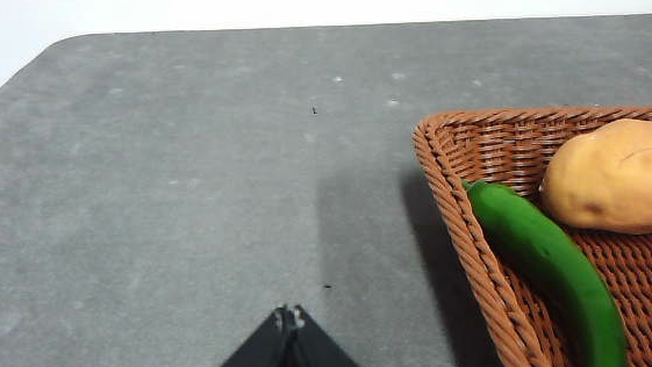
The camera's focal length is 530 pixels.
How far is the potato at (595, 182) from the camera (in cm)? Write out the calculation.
Real size ≈ 5.5 cm
Edge pixels: (595, 130), (595, 228)
Apparent size = 228 - 130 = 98 px
Depth = focal length × real size / apparent size = 530 × 5.5 / 98 = 29.7 cm
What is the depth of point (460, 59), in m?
0.598
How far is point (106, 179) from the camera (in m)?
0.408
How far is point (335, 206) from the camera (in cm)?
37.0
